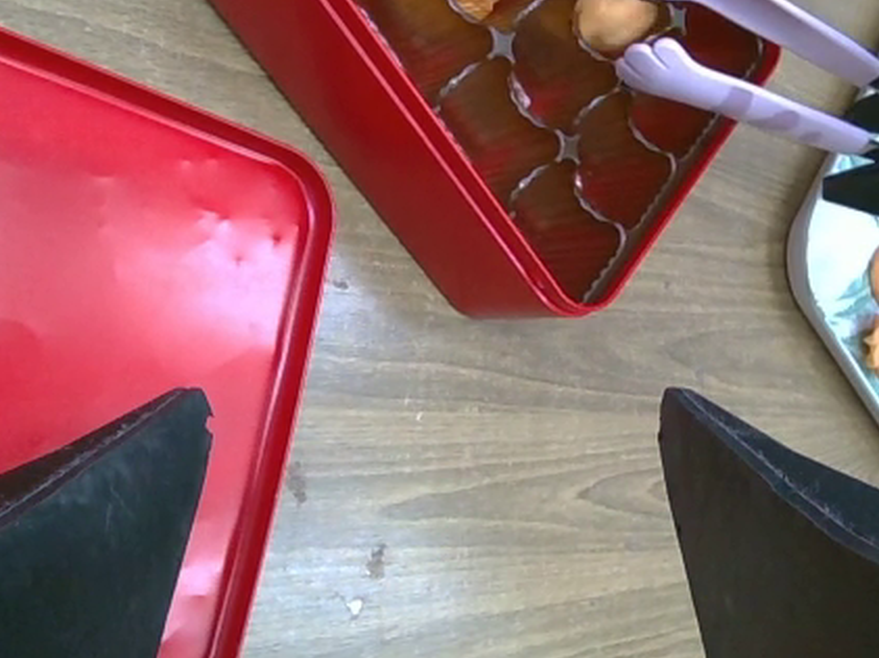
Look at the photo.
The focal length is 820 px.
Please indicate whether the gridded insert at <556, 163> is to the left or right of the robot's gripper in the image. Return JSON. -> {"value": "right"}
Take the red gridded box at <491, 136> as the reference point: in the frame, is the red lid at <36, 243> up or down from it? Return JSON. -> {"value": "down"}
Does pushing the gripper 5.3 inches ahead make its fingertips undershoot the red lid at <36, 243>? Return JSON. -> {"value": false}
